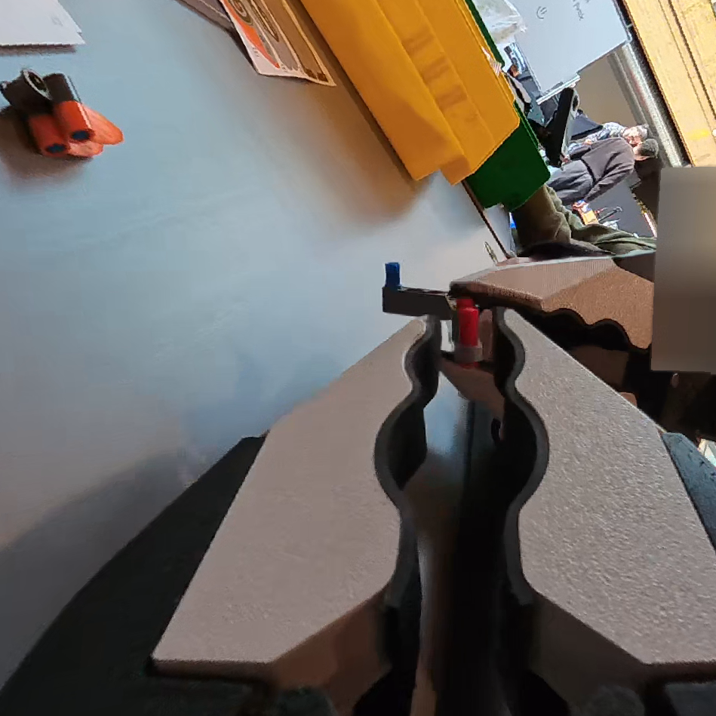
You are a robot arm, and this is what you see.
Query: Camera-to-green bin near (508, 170) range? No need to be exact. Spell it out.
Result: Eighty centimetres
Query: How far would I have to move to get from the spot at (570, 662) to the red axle near (467, 325) in a straight line? No need to be exact. Spell it out.
Result: Ten centimetres
Query: what is distance of the red axle near (467, 325) to the camera
No need to be exact. Spell it out.
Result: Fifteen centimetres
Query: Is the table near (139, 315) at a shallower depth than the spot at (115, 96)?
Result: Yes
